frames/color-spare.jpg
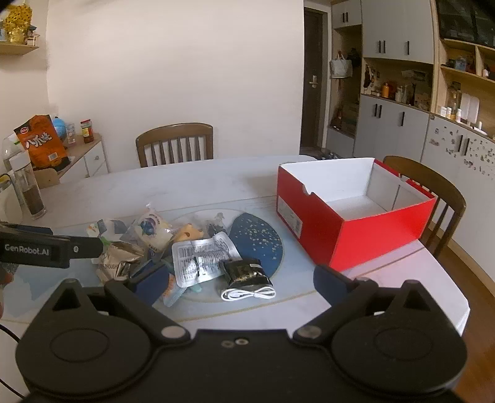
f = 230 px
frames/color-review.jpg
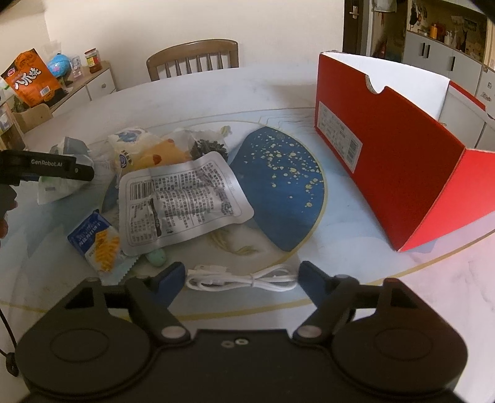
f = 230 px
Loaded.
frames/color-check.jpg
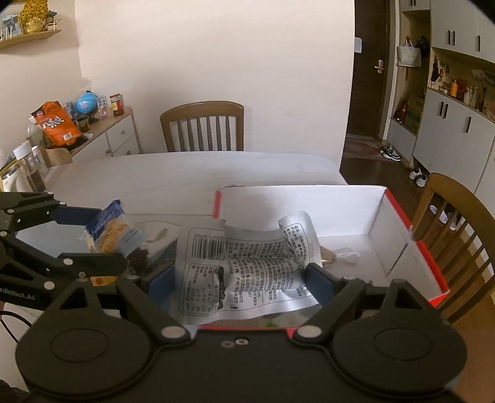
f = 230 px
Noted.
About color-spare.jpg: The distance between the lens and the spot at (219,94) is 122.9 centimetres.
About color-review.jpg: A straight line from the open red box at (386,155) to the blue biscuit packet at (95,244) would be 26.0 centimetres long.
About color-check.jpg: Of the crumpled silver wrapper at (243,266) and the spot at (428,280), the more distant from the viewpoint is the spot at (428,280).
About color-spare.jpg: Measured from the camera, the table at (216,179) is 64.2 centimetres away.
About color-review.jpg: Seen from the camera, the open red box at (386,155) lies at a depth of 16.0 centimetres.
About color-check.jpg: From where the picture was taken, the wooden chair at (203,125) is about 123.7 centimetres away.
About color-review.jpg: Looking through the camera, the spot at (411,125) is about 12.2 centimetres away.
